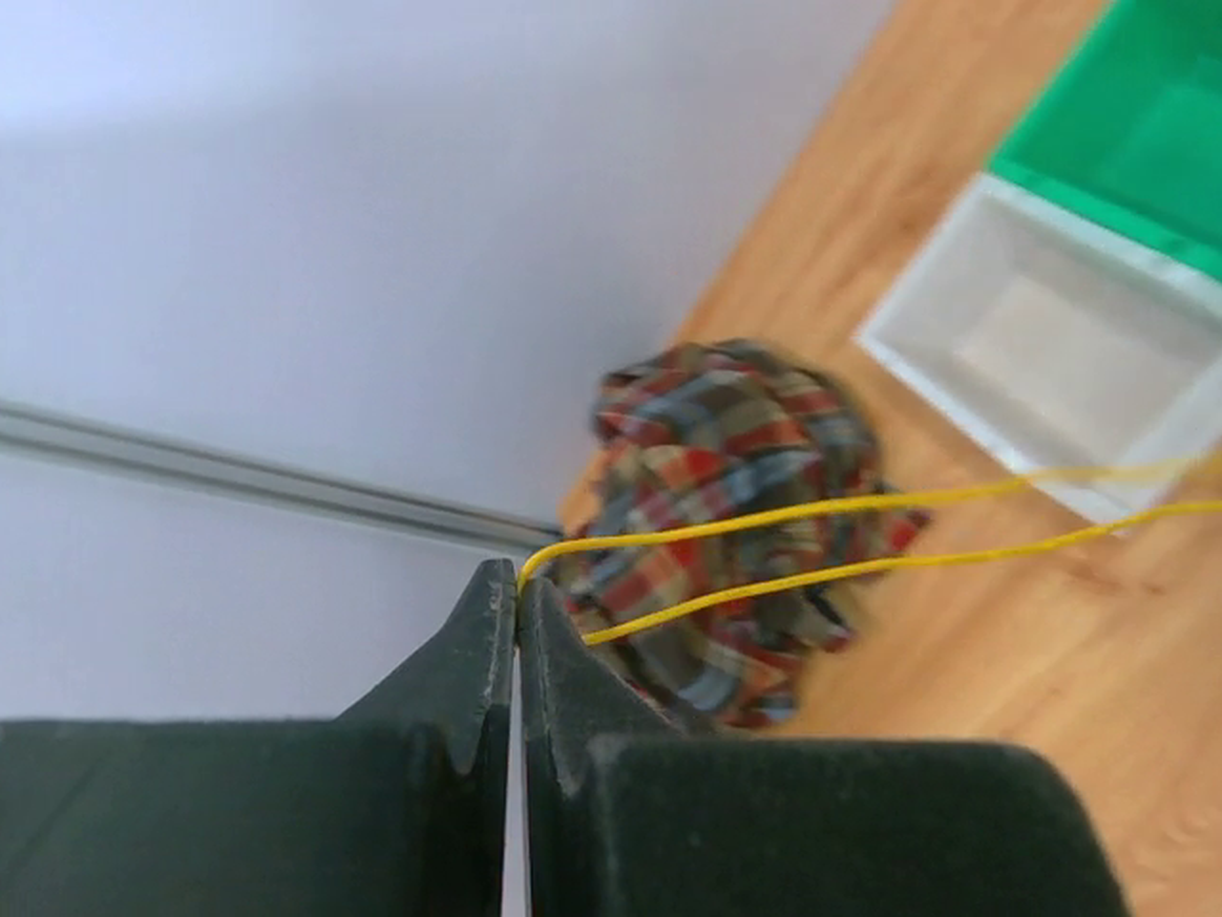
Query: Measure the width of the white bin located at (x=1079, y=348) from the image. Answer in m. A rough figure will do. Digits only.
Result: 0.12
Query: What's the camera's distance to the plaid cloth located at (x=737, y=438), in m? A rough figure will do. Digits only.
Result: 0.59
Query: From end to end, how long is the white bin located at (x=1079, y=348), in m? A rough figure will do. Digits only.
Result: 0.18
